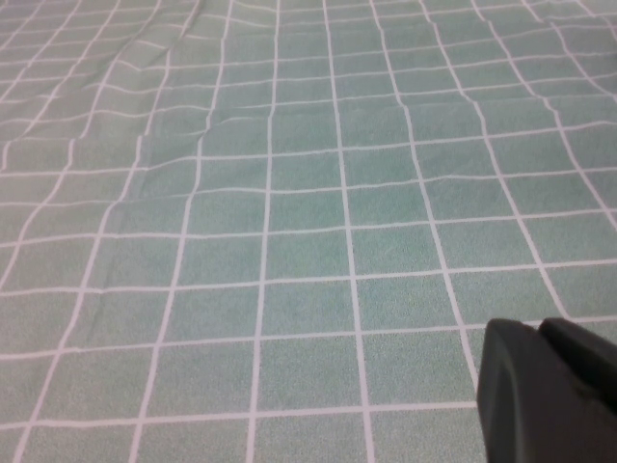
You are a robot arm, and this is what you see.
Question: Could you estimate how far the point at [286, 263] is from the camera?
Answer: Approximately 320 millimetres.

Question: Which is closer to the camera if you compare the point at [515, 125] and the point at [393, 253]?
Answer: The point at [393, 253].

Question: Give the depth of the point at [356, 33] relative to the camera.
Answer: Approximately 549 millimetres.

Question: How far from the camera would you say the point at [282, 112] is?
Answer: Approximately 446 millimetres.

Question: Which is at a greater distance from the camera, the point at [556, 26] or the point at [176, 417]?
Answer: The point at [556, 26].

